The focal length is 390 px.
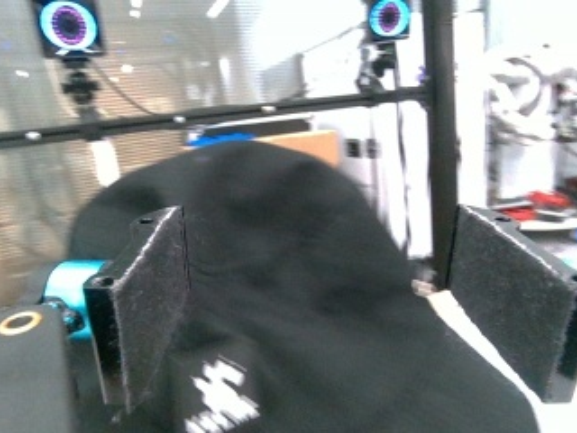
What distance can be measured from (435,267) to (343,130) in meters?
1.165

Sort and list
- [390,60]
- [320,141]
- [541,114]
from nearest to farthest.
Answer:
1. [390,60]
2. [320,141]
3. [541,114]

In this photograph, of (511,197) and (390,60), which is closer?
(390,60)

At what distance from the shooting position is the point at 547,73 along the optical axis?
103.84 inches

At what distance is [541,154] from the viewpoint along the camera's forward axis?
2748 millimetres

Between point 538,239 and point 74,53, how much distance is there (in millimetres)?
2850

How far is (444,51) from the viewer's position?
48.47 inches

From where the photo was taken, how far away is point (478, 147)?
2203 millimetres

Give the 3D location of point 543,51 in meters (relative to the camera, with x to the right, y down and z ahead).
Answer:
(1.700, -1.101, 2.641)

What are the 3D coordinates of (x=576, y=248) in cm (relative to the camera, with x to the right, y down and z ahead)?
(182.4, 20.1, 252.1)

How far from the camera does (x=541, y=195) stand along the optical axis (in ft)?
8.866

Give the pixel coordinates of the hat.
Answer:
(293, 271)

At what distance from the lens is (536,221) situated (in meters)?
2.650

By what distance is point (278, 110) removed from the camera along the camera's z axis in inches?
47.93

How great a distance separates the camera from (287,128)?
2.090 metres

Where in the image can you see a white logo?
(222,406)

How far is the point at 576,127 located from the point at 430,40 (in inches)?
77.28

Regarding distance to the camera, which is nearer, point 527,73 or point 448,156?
point 448,156

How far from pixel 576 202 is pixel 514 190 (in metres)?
0.382
